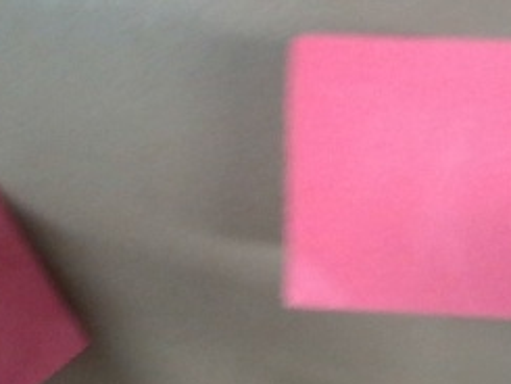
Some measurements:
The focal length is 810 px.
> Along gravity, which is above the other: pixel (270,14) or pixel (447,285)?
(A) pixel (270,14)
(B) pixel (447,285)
B
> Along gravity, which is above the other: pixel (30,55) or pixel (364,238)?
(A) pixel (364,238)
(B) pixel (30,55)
A
